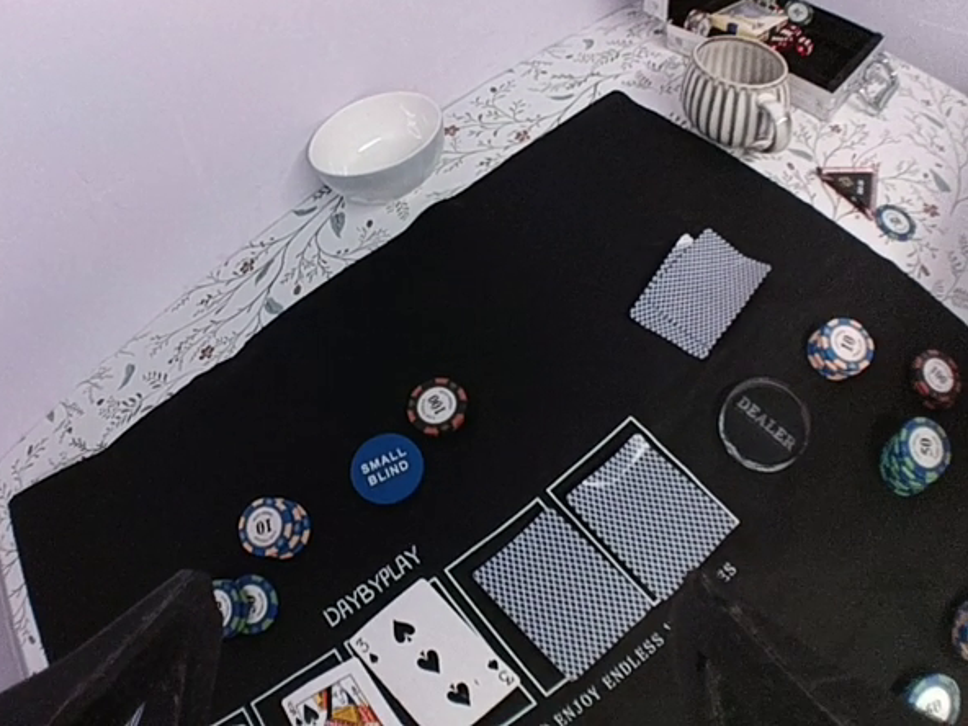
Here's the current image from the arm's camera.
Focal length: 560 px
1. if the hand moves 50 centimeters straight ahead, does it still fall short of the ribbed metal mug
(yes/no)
no
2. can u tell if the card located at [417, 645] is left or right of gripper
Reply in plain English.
Easy: left.
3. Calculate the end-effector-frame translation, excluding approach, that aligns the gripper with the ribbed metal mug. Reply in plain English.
Approximately 24.2 centimeters to the right and 9.9 centimeters up.
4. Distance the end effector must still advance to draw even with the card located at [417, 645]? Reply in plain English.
The card located at [417, 645]: 11.4 centimeters.
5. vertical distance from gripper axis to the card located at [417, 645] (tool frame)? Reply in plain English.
19.7 centimeters down.
